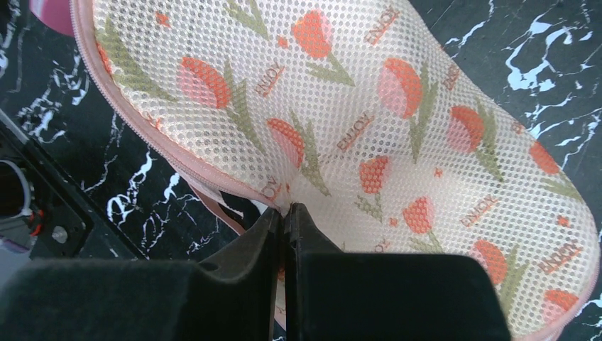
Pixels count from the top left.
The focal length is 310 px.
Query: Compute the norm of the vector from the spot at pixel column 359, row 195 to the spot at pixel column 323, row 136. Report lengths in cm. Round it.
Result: Measured in 3D, the distance from the spot at pixel column 359, row 195 to the spot at pixel column 323, row 136 is 4 cm.
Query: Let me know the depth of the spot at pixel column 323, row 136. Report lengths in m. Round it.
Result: The spot at pixel column 323, row 136 is at a depth of 0.16 m.
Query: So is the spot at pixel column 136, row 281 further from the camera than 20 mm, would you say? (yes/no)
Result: Yes
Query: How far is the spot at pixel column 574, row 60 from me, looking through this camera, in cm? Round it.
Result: The spot at pixel column 574, row 60 is at a depth of 18 cm.
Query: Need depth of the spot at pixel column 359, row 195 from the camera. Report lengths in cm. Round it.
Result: The distance from the camera to the spot at pixel column 359, row 195 is 17 cm.
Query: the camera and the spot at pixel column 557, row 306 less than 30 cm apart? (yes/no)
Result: Yes
